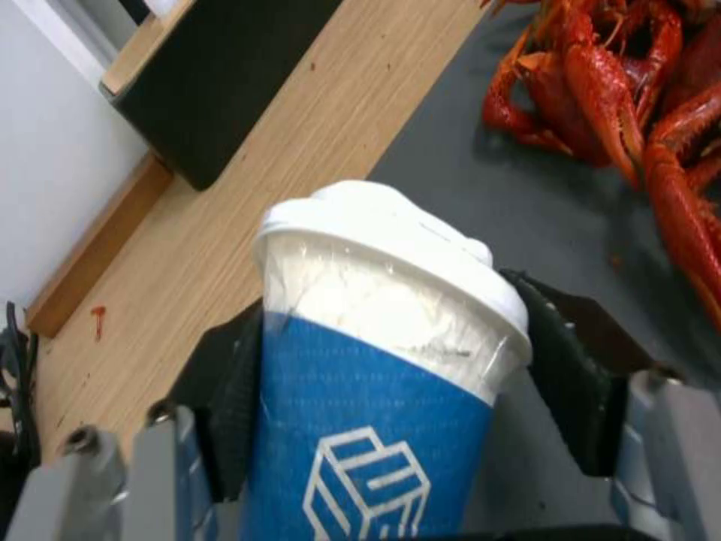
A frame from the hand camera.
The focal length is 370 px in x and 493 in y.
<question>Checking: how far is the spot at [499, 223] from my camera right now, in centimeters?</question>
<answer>That's 17.7 centimeters.</answer>
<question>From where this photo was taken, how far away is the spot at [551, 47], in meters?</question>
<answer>It's roughly 0.181 meters from the lens.</answer>
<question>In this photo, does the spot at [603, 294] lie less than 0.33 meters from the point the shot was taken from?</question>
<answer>yep</answer>
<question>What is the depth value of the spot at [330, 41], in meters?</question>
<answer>About 0.314 meters.</answer>
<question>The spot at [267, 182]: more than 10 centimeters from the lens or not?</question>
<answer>yep</answer>
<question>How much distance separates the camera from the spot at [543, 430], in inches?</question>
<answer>About 5.4 inches from the camera.</answer>
